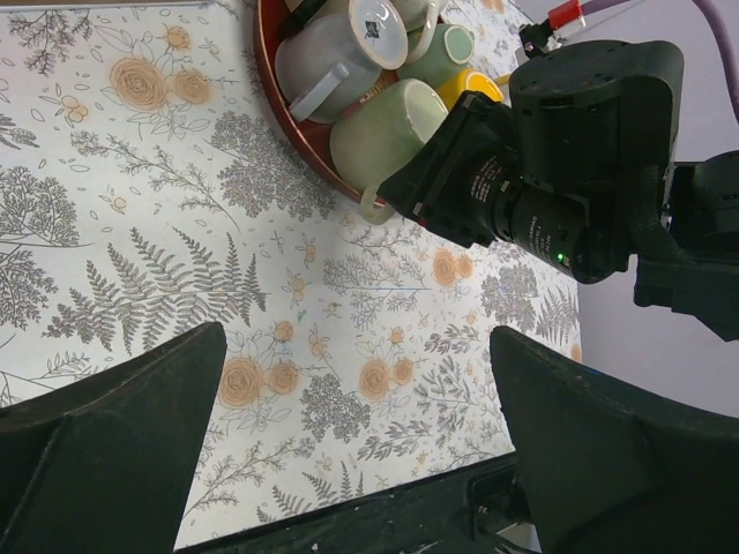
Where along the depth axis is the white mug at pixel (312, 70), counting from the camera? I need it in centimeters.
38.3 centimeters

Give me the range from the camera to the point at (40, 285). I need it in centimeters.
28.0 centimeters

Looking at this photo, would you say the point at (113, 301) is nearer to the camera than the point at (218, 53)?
Yes

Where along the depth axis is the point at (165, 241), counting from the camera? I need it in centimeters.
33.4 centimeters

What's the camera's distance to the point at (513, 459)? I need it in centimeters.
60.4 centimeters

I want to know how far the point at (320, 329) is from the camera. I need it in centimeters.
41.8 centimeters

